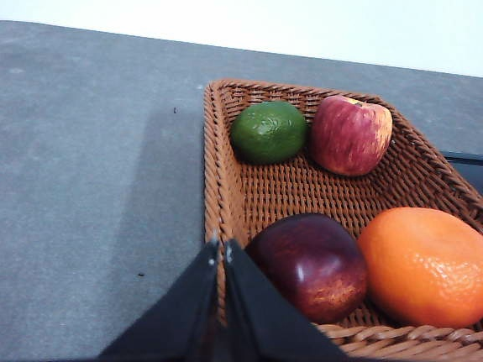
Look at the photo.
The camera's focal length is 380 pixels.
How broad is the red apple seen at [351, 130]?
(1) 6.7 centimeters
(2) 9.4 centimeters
(1) 6.7 centimeters
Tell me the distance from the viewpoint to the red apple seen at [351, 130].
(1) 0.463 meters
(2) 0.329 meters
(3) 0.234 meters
(2) 0.329 meters
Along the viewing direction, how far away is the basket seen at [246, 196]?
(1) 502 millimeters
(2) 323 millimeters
(2) 323 millimeters
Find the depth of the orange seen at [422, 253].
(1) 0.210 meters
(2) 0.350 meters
(1) 0.210 meters
